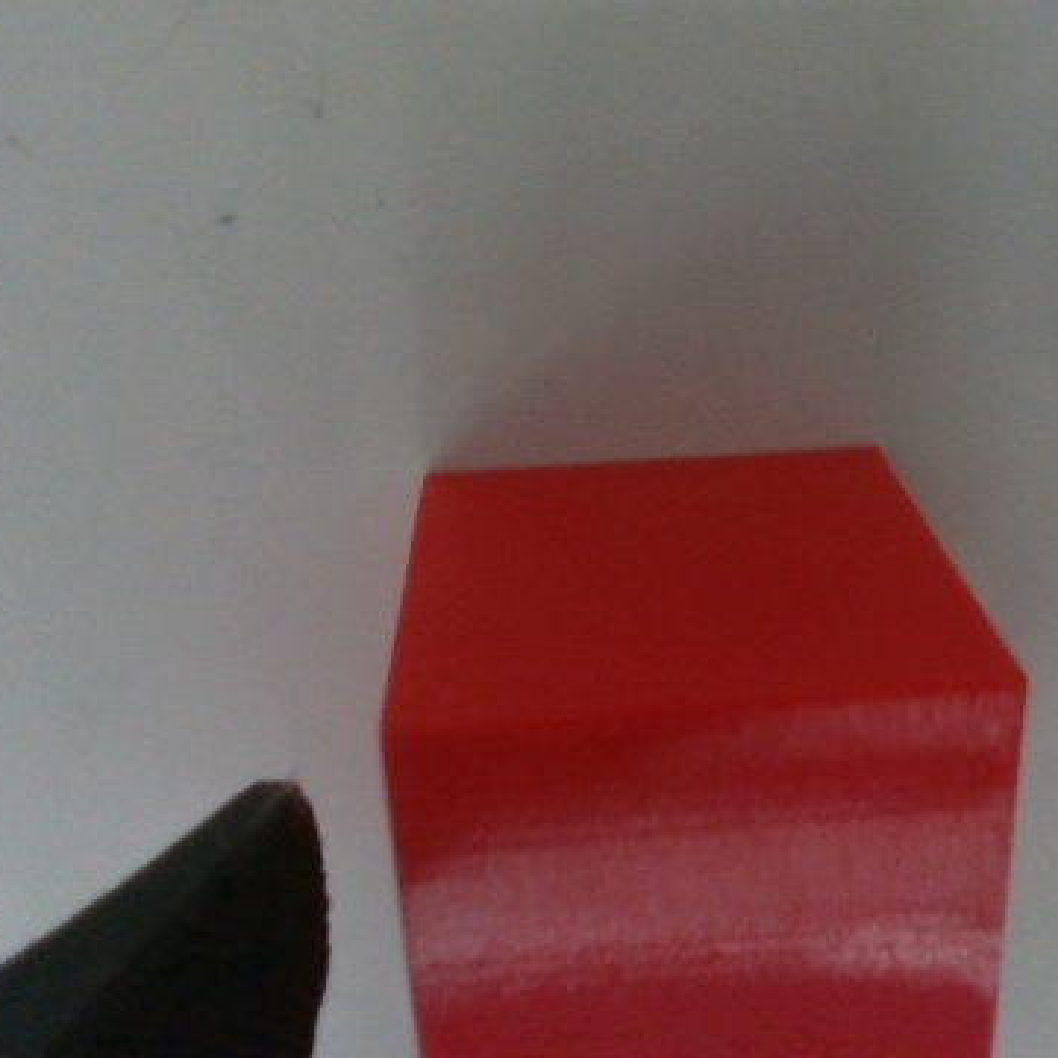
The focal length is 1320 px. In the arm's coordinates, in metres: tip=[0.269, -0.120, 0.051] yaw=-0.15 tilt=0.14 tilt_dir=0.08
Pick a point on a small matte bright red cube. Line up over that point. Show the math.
Small matte bright red cube: at (697, 750)
Where the gripper would land: (724, 893)
Gap right in the image ≈ -0.005 m
Gap up in the image ≈ 0.021 m
Image right, in the arm's axes = (cos(yaw), sin(yaw)) = (cos(-0.15), sin(-0.15)) = (0.989, -0.149)
Image up, in the arm's axes = (-sin(yaw), cos(yaw)) = (0.149, 0.989)
Move = gap right × image right + gap up × image up = -0.005 × (0.989, -0.149) + 0.021 × (0.149, 0.989) = (-0.002, 0.022) m
New position = tip + move = (0.269, -0.120) + (-0.002, 0.022) = (0.267, -0.098) m
Length of the move = √((-0.002)² + 0.022²) = 0.022 m
Lined up before the move (within 0.02 m)? 0.022 ≥ 0.02, so no
